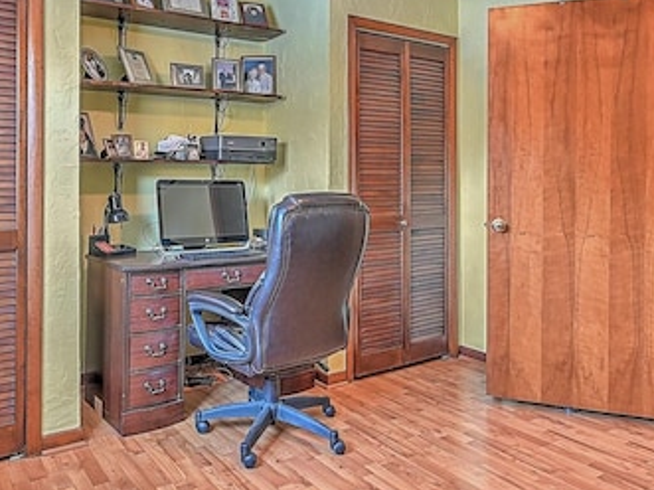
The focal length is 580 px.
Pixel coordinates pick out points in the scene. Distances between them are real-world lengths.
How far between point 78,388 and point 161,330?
0.43 meters

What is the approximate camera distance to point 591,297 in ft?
9.97

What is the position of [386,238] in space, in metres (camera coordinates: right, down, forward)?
(0.35, -0.06, 3.56)

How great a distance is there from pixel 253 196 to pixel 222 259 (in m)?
0.90

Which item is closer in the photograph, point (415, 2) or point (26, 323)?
point (26, 323)

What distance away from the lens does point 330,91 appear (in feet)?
10.5

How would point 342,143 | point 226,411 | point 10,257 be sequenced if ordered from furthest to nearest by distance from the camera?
point 342,143 → point 226,411 → point 10,257

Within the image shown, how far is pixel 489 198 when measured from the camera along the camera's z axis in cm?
322

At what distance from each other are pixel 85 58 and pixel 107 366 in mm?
1568

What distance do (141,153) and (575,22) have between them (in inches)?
92.8

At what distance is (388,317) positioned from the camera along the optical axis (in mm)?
3631

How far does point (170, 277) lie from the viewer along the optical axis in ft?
8.93

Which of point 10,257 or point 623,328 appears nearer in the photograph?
point 10,257

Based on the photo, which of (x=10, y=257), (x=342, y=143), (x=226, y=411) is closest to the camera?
(x=10, y=257)

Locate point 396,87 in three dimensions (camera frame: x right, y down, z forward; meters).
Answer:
(0.42, -0.98, 3.52)

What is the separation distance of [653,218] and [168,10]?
2.66 meters

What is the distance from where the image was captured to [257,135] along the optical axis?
3627 millimetres

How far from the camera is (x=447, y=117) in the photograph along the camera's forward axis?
3.82 metres

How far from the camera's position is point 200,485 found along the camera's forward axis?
2288 millimetres

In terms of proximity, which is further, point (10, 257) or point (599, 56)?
point (599, 56)

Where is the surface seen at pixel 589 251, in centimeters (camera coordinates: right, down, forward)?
(130, 2, 301)

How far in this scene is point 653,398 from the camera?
9.75 ft

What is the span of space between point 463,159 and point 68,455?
9.39 feet
